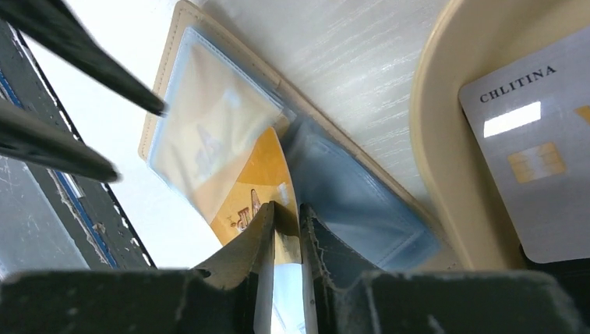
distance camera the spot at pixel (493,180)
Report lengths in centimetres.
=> 10 cm
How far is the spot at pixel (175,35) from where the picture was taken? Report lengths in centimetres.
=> 15 cm
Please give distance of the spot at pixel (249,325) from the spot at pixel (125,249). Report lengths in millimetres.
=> 263 mm
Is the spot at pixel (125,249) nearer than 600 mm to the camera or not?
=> yes
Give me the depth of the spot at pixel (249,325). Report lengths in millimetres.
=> 58 mm
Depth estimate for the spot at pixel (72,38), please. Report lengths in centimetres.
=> 8 cm
